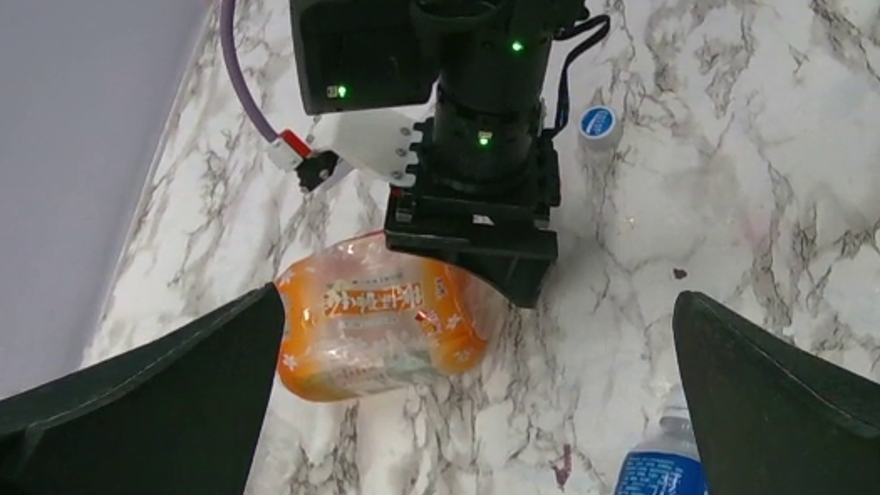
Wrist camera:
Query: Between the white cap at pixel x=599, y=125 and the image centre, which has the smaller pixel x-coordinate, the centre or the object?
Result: The centre.
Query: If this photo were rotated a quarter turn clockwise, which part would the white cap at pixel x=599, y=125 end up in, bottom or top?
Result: Bottom.
